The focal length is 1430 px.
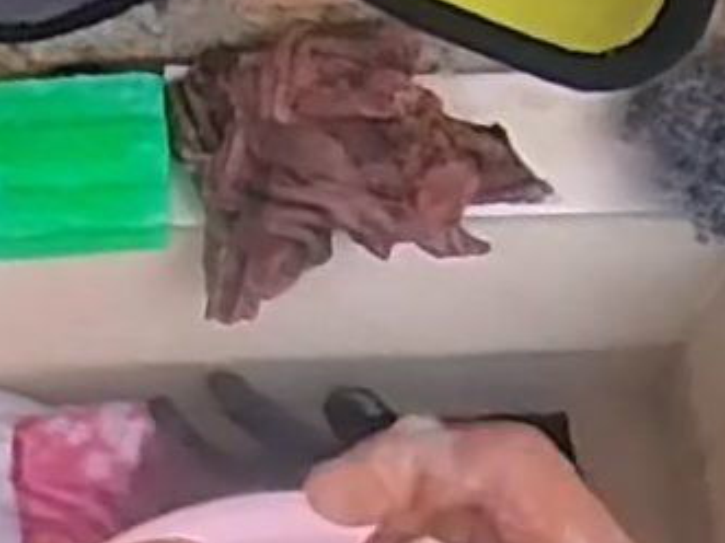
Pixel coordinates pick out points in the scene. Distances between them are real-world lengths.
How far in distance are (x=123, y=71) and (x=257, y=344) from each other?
0.469 ft

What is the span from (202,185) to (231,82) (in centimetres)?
4.0

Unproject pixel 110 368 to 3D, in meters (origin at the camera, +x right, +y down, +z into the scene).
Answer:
(-0.112, 0.043, 0.629)

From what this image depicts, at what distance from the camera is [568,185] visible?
0.56m

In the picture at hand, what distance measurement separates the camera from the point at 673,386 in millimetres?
657

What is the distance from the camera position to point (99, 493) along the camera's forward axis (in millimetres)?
603

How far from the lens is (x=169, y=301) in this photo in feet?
2.05

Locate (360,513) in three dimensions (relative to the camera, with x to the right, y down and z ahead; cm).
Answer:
(-0.1, 5.0, 29.2)

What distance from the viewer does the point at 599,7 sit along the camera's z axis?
0.971ft

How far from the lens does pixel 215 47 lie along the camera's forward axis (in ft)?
1.82

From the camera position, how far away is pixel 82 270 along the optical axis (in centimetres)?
61.9

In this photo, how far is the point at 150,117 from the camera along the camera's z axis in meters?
0.53

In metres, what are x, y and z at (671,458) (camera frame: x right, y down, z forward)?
(0.142, 0.086, 0.660)

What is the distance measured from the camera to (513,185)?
0.56 m
